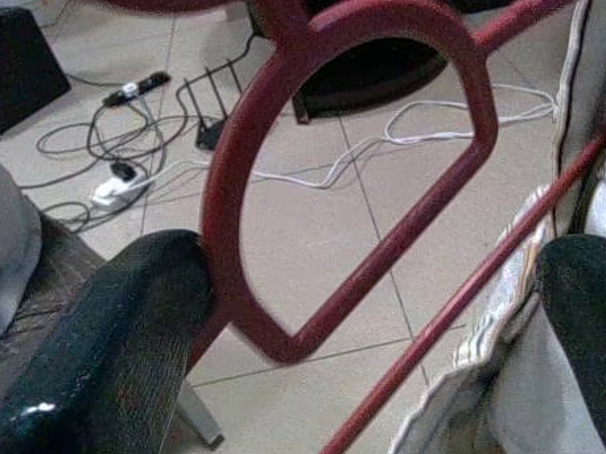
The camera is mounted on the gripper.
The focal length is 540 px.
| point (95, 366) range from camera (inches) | 2.5 |
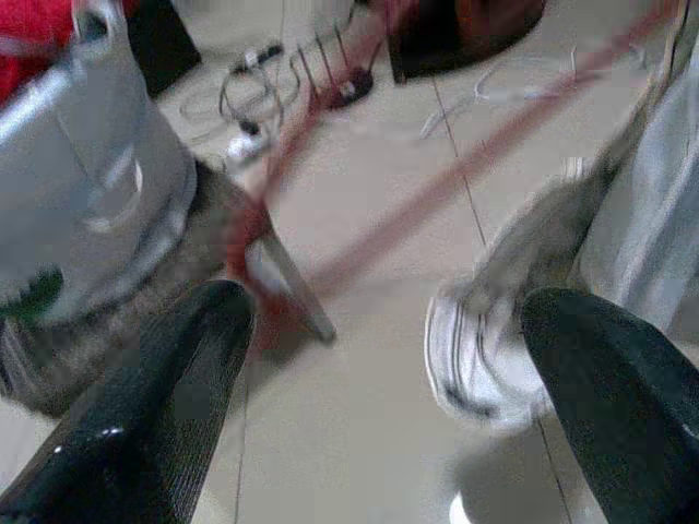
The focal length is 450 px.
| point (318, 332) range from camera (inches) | 37.1 |
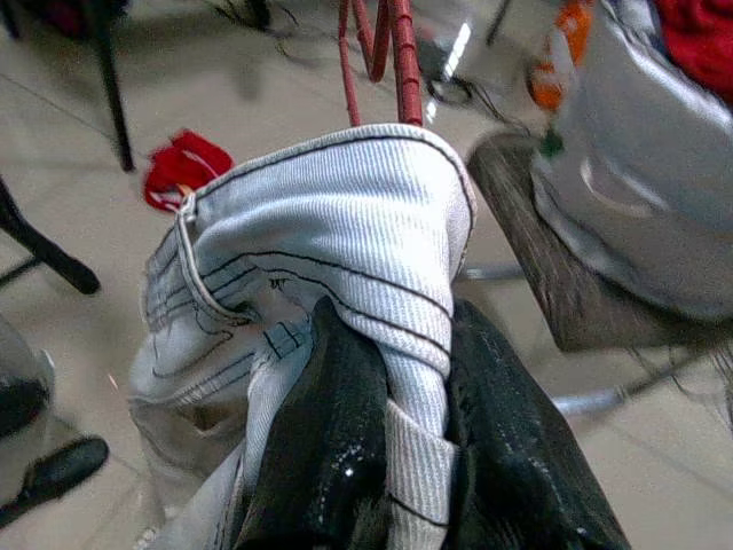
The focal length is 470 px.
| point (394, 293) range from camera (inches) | 2.7 |
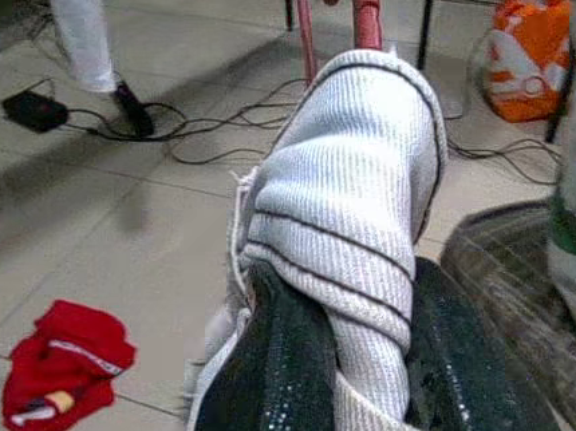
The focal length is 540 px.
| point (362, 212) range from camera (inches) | 2.9 |
